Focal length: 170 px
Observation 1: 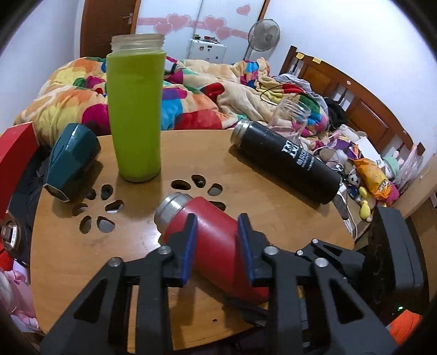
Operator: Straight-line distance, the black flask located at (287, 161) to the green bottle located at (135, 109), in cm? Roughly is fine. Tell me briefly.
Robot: ~23 cm
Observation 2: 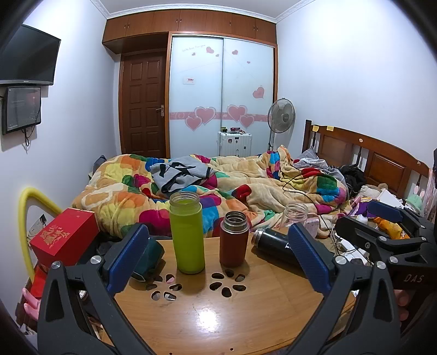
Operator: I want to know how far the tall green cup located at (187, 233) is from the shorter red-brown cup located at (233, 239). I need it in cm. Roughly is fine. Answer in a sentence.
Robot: That's roughly 10 cm.
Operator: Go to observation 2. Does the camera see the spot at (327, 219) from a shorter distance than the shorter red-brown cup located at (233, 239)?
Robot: No.
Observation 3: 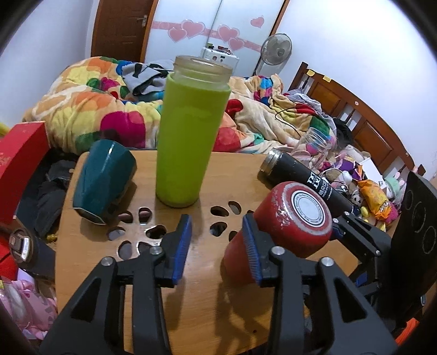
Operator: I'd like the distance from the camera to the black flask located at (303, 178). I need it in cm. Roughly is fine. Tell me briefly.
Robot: Roughly 27 cm.
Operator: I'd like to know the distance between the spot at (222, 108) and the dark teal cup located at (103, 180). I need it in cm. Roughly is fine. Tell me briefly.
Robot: Just about 15 cm.
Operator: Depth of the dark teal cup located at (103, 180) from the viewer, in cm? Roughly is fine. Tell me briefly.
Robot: 15 cm from the camera.
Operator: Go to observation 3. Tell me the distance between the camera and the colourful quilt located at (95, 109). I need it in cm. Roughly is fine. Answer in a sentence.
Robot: It's 34 cm away.
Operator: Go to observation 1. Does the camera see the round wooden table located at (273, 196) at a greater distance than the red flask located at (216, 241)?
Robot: Yes.
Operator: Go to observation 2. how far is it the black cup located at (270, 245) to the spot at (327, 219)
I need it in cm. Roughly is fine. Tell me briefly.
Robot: About 59 cm.
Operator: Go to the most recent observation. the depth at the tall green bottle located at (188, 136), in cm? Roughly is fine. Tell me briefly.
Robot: Estimated at 15 cm.
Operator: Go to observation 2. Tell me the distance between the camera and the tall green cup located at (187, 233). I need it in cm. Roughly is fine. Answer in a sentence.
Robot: It's about 29 cm away.
